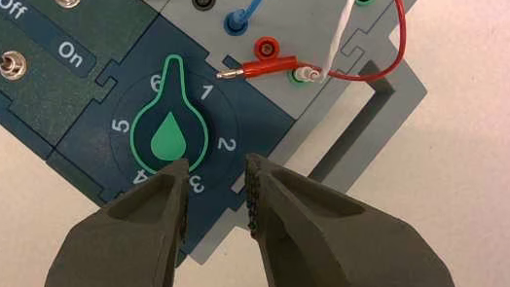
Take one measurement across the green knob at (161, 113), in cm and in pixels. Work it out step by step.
Physical span ≈ 3.3 cm
Endpoints: (137, 115), (199, 111)
Span in pixels = √((199 − 137)² + (115 − 111)²) = 62 px
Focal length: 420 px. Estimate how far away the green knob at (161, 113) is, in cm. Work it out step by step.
Depth = focal length × physical span ÷ span in pixels = 420 × 3.3 ÷ 62 = 22.4 cm
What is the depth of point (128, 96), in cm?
23.9
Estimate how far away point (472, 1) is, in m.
0.309
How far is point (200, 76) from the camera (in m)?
0.236
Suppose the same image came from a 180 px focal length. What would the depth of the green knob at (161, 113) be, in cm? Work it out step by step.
Depth = focal length × physical span ÷ span in pixels = 180 × 3.3 ÷ 62 = 9.6 cm
